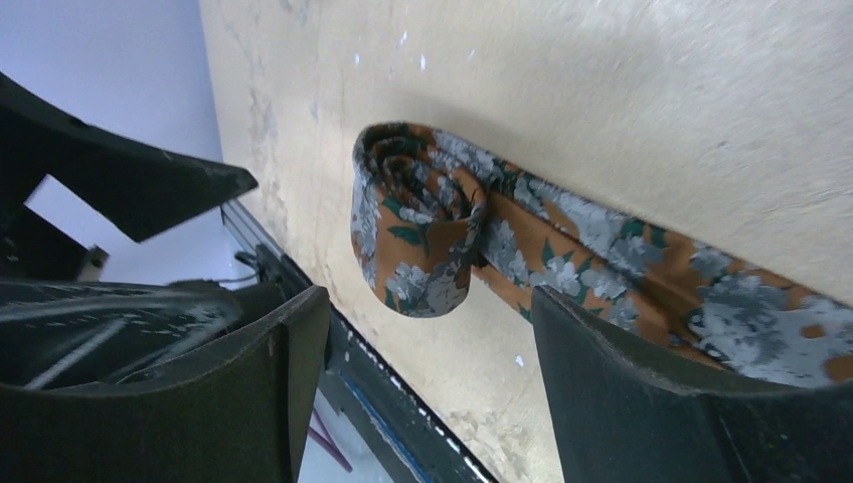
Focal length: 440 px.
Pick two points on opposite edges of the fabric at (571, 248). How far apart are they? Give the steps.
Real size ≈ 16.8 cm
Opposite edges: (352, 209), (816, 293)
Size in pixels = √((816 − 352)² + (293 − 209)²) = 472 px
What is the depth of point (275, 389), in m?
0.101
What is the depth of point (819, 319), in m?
0.120
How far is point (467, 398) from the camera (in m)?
0.276
